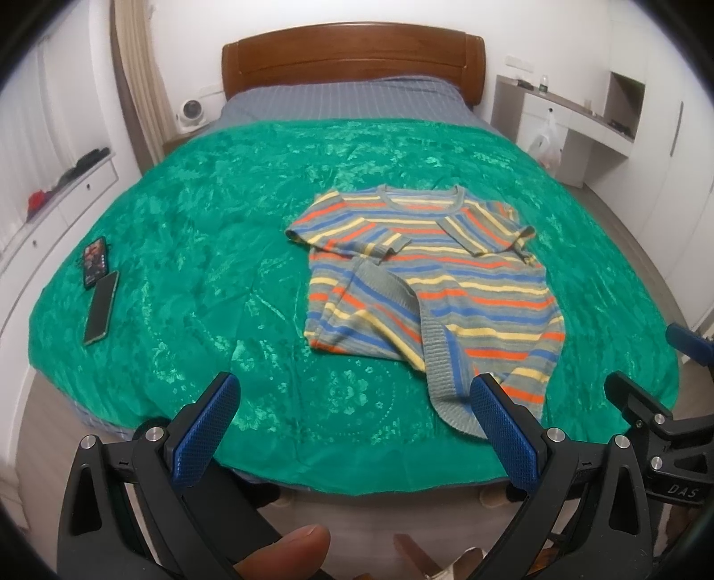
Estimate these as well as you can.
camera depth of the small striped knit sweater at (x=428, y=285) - 35.1 cm
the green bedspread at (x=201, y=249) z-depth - 43.1 cm
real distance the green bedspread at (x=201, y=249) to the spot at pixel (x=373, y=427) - 39.9 cm
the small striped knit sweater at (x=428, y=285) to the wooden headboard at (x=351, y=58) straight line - 176.7 cm
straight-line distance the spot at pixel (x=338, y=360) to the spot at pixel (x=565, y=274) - 41.1 cm
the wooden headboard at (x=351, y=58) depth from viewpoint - 127.9 cm
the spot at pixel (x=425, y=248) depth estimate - 40.8 cm
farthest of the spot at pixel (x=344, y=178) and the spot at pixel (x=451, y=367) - the spot at pixel (x=344, y=178)
